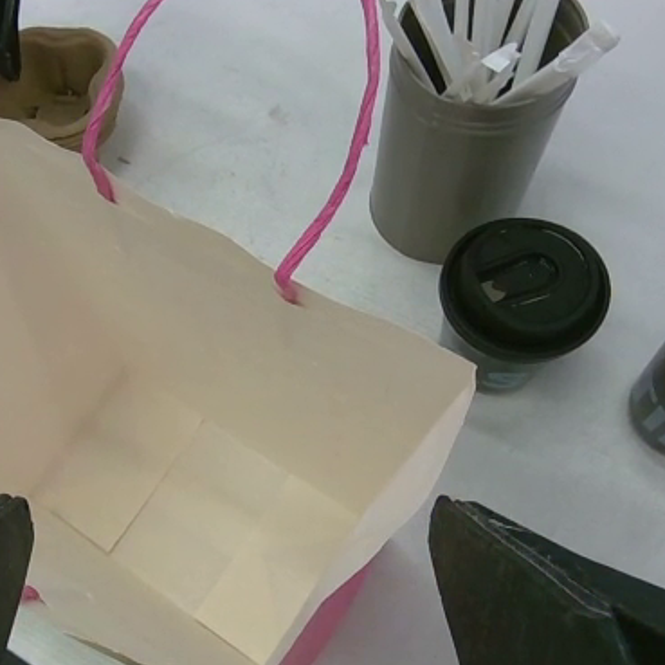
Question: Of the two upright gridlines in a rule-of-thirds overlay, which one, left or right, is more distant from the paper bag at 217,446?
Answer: Right.

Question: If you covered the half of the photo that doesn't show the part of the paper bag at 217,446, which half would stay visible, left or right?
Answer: Left.

